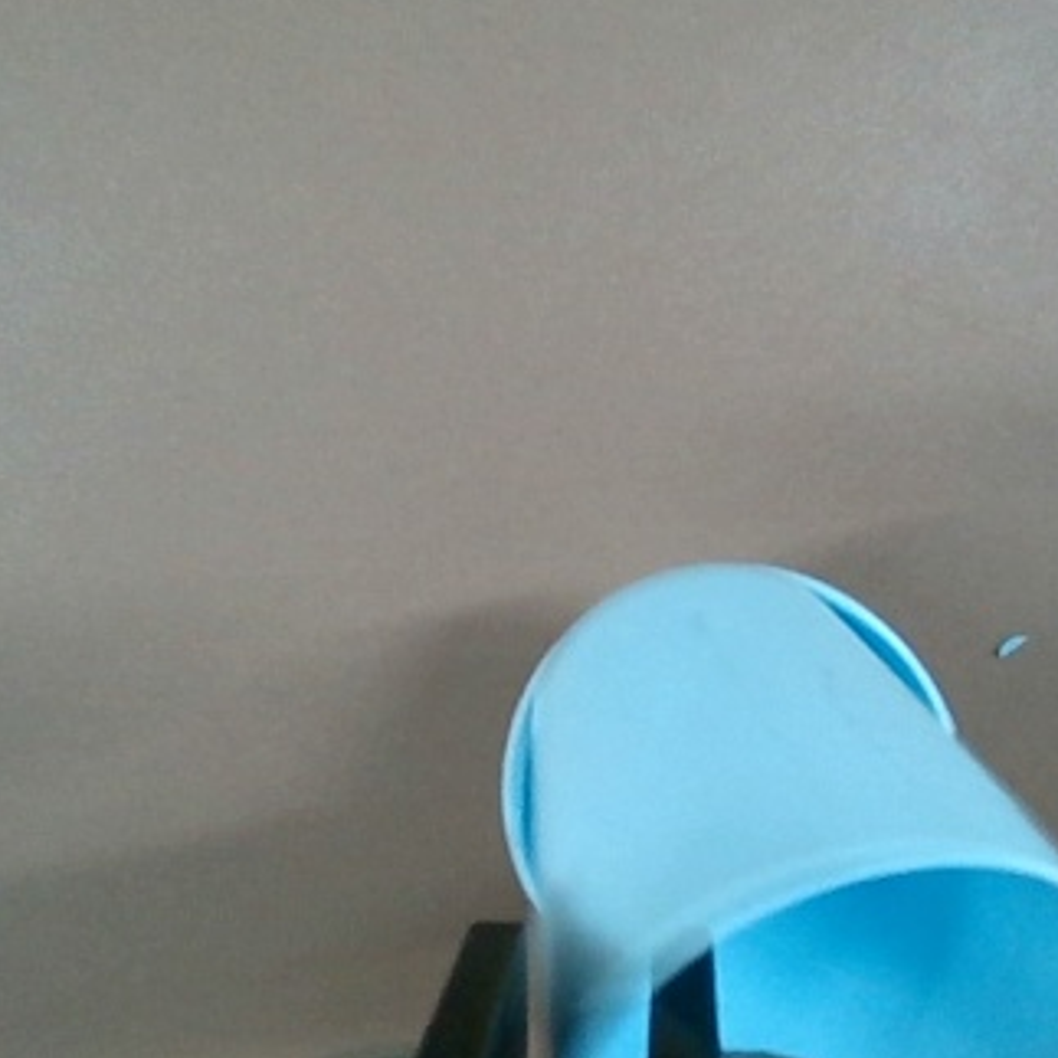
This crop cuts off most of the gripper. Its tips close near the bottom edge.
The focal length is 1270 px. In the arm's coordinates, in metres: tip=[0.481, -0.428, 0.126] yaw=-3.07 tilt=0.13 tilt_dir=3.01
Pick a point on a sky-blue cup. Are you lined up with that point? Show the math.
Sky-blue cup: at (738, 774)
Where the gripper would land: (585, 1047)
Offset right in the image: about 0.023 m
Offset up in the image: about 0.030 m
Image right, in the arm's axes = (cos(yaw), sin(yaw)) = (cos(-3.07), sin(-3.07)) = (-0.997, -0.072)
Image up, in the arm's axes = (-sin(yaw), cos(yaw)) = (0.072, -0.997)
Move = offset right * image right + offset up * image up = 0.023 * (-0.997, -0.072) + 0.030 * (0.072, -0.997) = (-0.021, -0.032) m
New position = tip + move = (0.481, -0.428) + (-0.021, -0.032) = (0.460, -0.460) m
Length of the move = sqrt((-0.021)^2 + (-0.032)^2) = 0.038 m
Lined up (within 0.02 m)? 0.038 >= 0.02, so no
